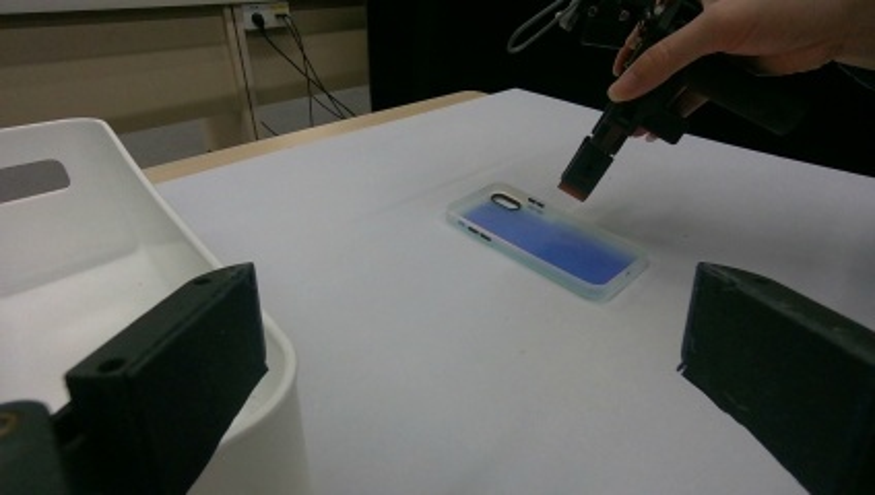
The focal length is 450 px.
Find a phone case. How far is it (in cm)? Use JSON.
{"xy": [554, 242], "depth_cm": 35.3}
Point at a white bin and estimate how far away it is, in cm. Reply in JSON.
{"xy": [83, 238], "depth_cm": 29.3}
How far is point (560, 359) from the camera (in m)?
0.251
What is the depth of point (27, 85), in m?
1.239
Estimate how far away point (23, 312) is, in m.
0.264
